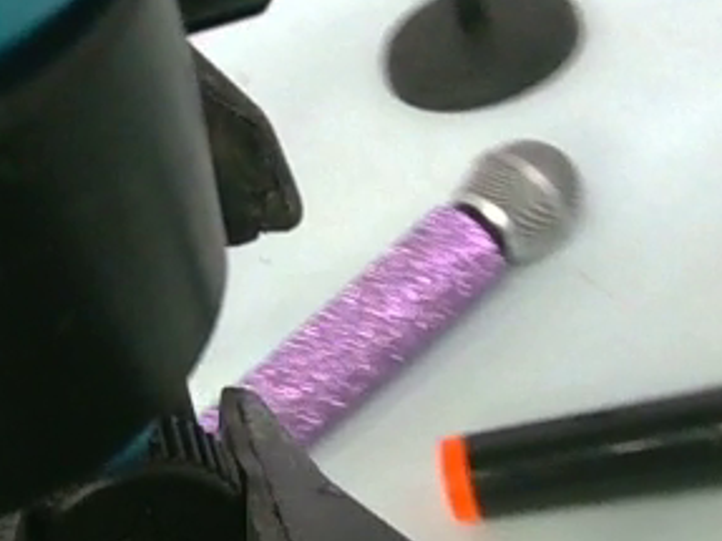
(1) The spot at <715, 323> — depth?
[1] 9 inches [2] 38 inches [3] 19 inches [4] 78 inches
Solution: 3
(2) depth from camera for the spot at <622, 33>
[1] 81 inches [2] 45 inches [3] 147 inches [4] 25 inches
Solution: 4
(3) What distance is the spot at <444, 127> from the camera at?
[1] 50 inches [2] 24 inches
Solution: 2
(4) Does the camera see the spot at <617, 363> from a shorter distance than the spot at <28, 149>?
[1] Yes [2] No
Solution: 2
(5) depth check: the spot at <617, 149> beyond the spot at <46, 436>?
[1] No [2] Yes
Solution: 2
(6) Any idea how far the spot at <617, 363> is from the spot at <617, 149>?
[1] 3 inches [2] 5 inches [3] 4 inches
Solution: 2
